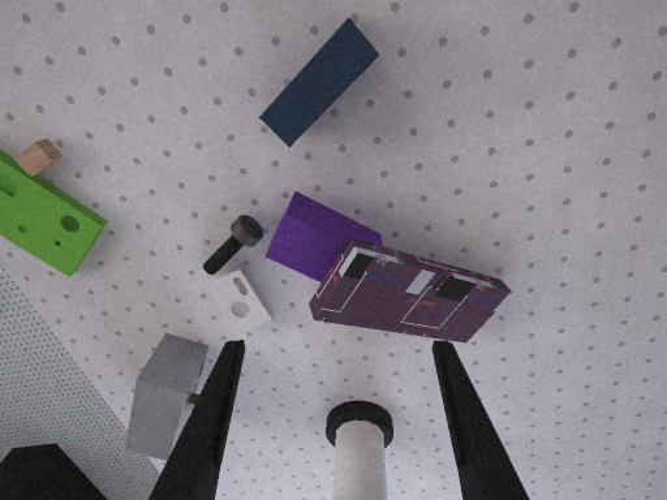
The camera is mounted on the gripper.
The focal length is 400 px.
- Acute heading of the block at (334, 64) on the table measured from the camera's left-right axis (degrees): 44 deg
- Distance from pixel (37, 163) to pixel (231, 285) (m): 0.209 metres
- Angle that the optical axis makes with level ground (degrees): 60 deg
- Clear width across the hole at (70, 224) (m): 0.019 metres
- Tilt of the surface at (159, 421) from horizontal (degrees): 0 deg
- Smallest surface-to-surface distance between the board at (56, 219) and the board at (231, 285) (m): 0.113 metres
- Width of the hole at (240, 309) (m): 0.023 metres
